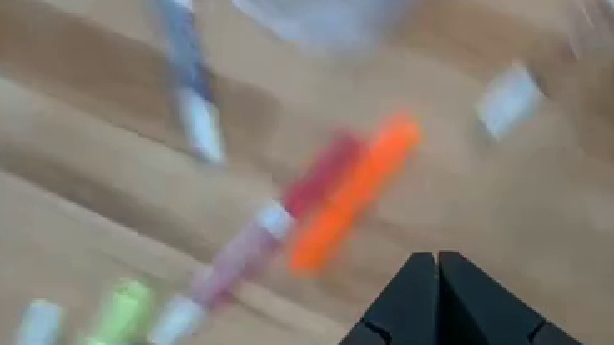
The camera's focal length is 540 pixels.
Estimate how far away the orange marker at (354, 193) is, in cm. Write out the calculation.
Physical span ≈ 9.1 cm
Opposite edges: (294, 269), (414, 120)
Span in the image = √((414 - 294)² + (269 - 120)²) = 191 px
Depth = focal length · physical span / span in the image = 540 · 9.1 / 191 = 25.7 cm
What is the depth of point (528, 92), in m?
0.255
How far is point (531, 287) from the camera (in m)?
0.248
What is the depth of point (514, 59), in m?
0.257
